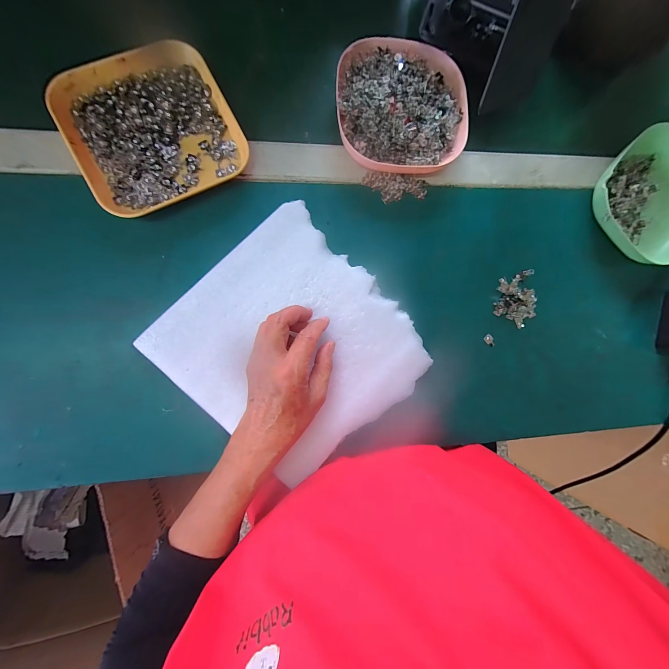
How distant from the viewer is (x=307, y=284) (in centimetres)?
29.5

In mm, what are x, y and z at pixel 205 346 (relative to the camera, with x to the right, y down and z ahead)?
(-129, 12, 283)

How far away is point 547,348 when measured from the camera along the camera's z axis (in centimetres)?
34.8

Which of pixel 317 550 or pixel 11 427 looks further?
pixel 11 427

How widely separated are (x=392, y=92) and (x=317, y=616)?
1.419 ft

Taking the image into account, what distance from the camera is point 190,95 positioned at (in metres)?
0.28

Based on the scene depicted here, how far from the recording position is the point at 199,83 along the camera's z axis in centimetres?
28.0

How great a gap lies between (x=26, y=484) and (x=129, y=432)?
105 mm

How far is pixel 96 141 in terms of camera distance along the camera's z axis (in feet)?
0.87

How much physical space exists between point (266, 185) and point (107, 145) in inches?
5.84

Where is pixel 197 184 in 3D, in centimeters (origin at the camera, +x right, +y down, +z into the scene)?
(-13.5, -14.8, 27.9)

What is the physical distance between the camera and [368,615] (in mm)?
166

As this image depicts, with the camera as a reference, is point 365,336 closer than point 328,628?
No

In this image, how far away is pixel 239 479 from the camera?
0.25 metres

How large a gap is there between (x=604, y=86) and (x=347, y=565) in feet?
1.99

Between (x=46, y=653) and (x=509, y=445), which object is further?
(x=509, y=445)

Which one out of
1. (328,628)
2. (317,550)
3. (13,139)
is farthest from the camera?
(13,139)

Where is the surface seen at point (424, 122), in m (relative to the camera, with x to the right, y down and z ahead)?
(0.093, -0.219, 0.291)

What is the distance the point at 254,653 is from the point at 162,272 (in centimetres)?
31.2

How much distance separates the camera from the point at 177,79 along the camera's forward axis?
0.28 m

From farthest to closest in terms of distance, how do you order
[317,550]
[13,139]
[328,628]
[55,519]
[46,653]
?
[55,519] → [46,653] → [13,139] → [317,550] → [328,628]

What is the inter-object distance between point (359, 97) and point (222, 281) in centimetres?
22.6

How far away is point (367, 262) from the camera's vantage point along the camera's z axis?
12.81 inches
